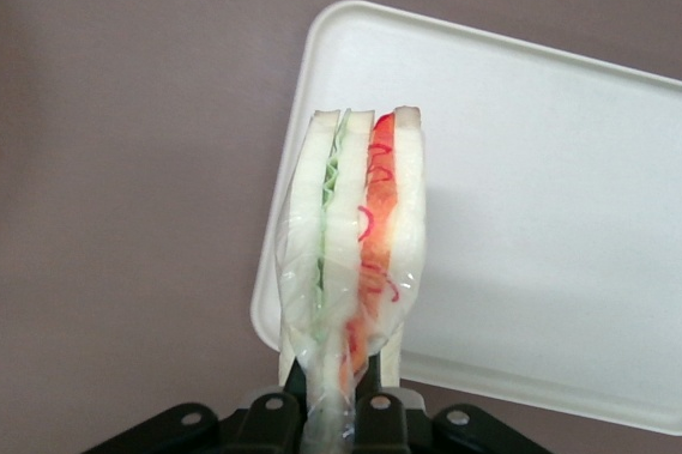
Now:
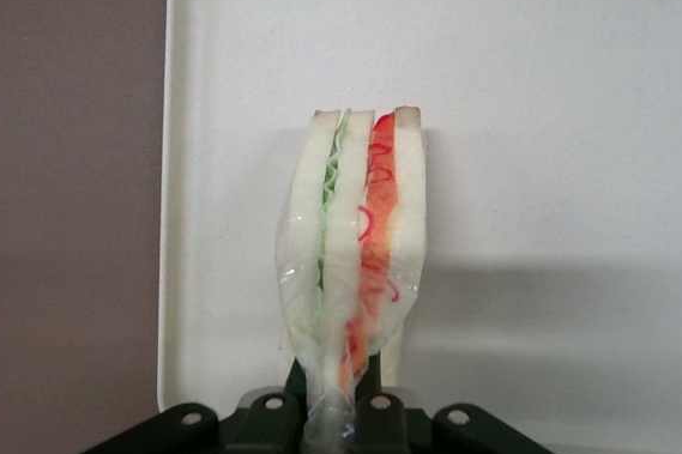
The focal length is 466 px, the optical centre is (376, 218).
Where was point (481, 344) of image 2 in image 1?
[468, 301]
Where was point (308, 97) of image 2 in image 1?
hidden
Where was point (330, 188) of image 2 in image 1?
moved
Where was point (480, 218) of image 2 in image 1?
[481, 221]
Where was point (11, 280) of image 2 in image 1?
[157, 213]
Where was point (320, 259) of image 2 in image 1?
moved
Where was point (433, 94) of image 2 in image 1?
[466, 137]
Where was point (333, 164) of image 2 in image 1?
moved
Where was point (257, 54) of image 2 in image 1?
[356, 90]
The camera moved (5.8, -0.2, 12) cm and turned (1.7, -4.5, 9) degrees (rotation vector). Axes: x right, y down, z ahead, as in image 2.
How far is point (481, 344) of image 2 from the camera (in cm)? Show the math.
Same point in image 1: (468, 301)
Lens distortion: small
Without the rotation = (468, 301) rotated by (-1.7, 4.5, -9) degrees = (521, 298)
Parallax in y = 298 - 344 = -46 px
Pixels from centre = 298 - 218 = 80 px
Depth = (focal length * move down - pixels from centre * move ahead) / parallax = (466 * (-0.2) - 80 * 12) / (-46) = (-93.2 - 960) / (-46) = -1053.2 / (-46) = 22.9 cm
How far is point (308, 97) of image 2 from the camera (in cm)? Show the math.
Same point in image 1: hidden, so can't triangulate
Depth by eye: about 22.9 cm
